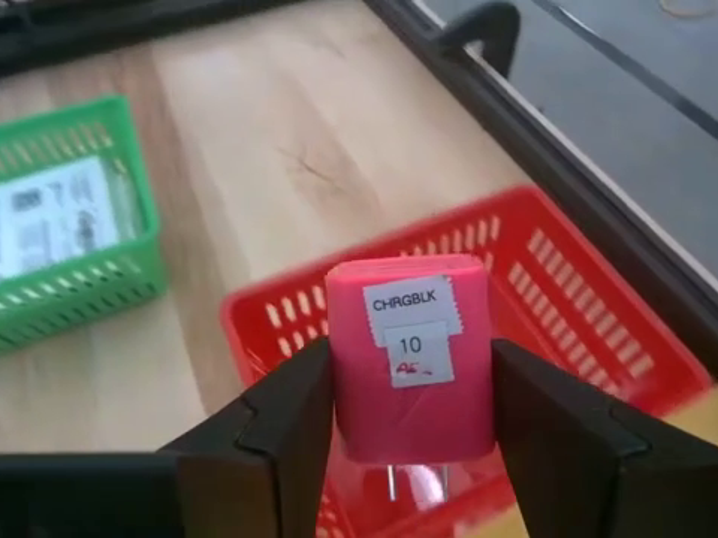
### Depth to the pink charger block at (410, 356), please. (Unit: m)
0.093 meters

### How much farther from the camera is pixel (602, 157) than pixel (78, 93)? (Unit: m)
1.157 meters

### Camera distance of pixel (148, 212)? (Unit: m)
0.220 meters

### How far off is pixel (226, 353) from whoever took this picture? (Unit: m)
0.243 meters

